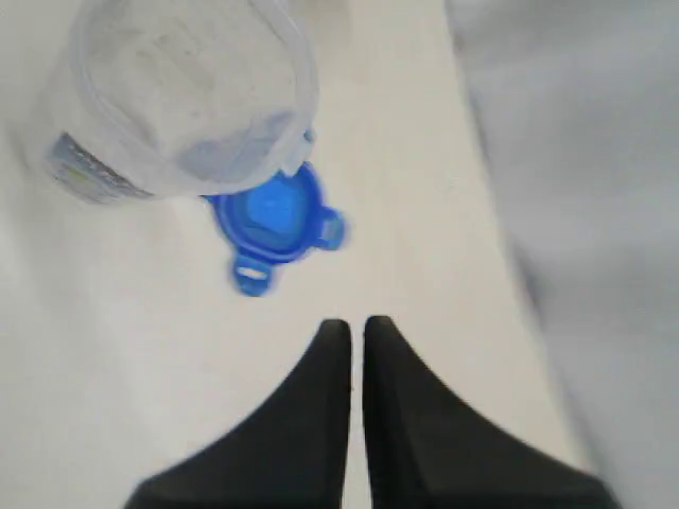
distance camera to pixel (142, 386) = 31.2 centimeters.
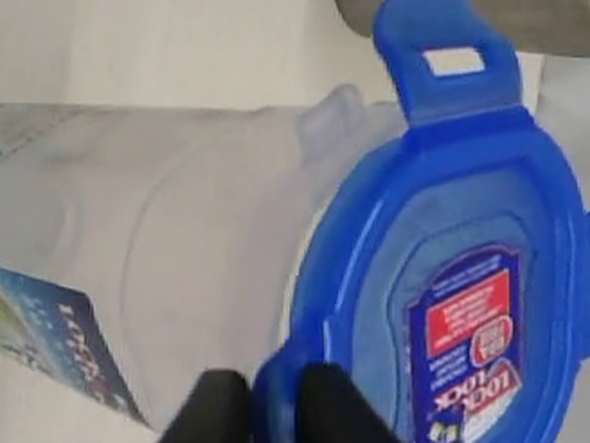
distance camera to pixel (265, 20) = 38.3 centimeters.
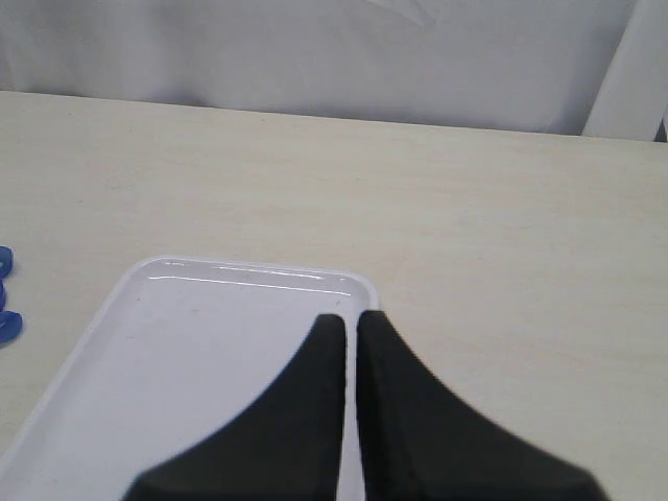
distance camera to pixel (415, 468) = 5.6 centimeters.
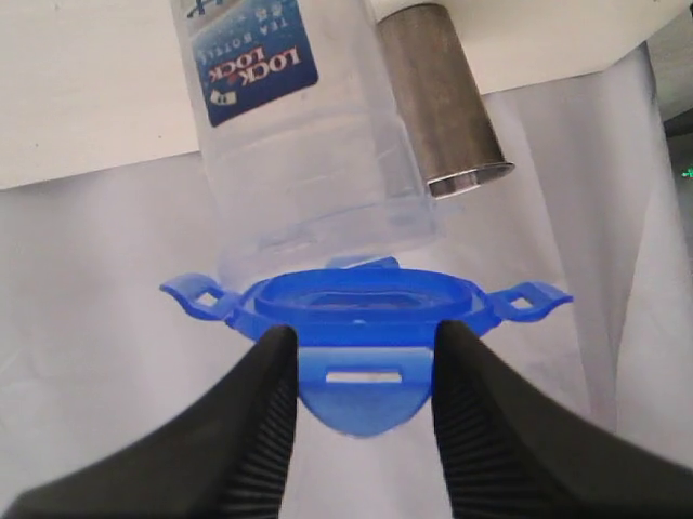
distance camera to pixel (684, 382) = 55.5 centimeters.
